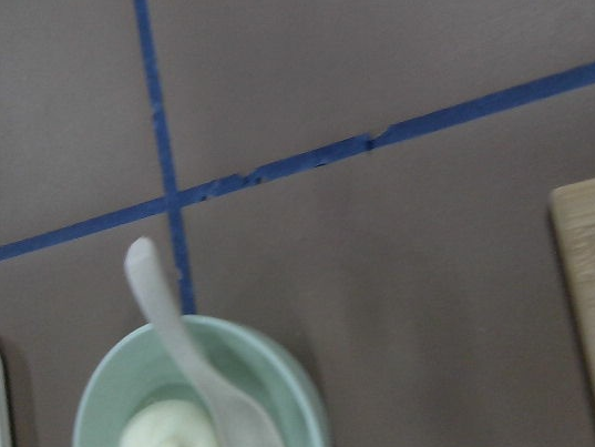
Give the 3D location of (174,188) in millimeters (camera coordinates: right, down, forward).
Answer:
(-75, -22, 318)

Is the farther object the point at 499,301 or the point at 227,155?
the point at 227,155

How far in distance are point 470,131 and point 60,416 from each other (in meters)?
0.306

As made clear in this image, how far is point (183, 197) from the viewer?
12.43 inches

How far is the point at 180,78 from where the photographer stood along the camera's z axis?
1.051ft

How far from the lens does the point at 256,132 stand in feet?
0.979

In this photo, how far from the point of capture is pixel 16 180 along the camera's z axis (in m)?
0.366

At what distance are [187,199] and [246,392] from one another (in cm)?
11.9

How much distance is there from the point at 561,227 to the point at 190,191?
0.205m

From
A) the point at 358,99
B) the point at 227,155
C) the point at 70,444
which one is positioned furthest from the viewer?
the point at 70,444

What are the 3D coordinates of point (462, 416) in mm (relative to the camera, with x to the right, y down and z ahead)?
(81, 95, 249)

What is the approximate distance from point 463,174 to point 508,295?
6.3 centimetres

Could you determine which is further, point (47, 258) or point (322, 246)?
point (47, 258)

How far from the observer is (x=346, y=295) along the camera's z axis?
0.273m

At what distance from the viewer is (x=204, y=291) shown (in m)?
0.305

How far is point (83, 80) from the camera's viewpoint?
0.349 m

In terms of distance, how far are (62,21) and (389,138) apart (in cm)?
24.7

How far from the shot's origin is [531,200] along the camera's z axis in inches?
9.55

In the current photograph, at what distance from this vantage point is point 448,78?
0.854 feet

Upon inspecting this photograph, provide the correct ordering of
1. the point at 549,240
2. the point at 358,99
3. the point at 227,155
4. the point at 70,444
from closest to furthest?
the point at 549,240
the point at 358,99
the point at 227,155
the point at 70,444

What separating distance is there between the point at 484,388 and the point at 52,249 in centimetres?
28.3

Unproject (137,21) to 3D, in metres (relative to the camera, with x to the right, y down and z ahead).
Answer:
(-0.103, -0.131, 0.337)
